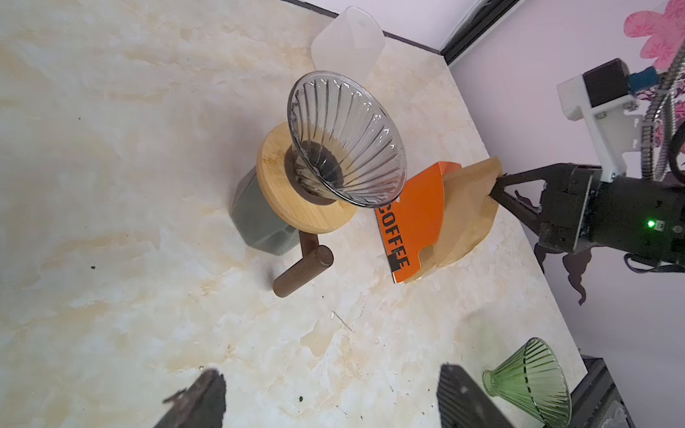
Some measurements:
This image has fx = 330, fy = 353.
**Tell which is farther away: the translucent lid at <347, 41> or the surface at <346, 424>.
a) the surface at <346, 424> b) the translucent lid at <347, 41>**
b) the translucent lid at <347, 41>

**The orange holder at <412, 216> is how far from the camera?
a) 74.3 cm b) 130.1 cm c) 24.3 cm d) 42.5 cm**
d) 42.5 cm

**Now find how far the translucent lid at <347, 41> is from the surface at <667, 402>.
a) 45.8 cm b) 25.7 cm c) 145.9 cm d) 81.8 cm**
d) 81.8 cm

**How do the surface at <667, 402> and the surface at <103, 172> compare, which is closer to the camera?
a) the surface at <667, 402> b) the surface at <103, 172>**
b) the surface at <103, 172>

**Is the surface at <71, 238> located more distant from the camera compared to the surface at <167, 126>?
a) No b) Yes**
a) No

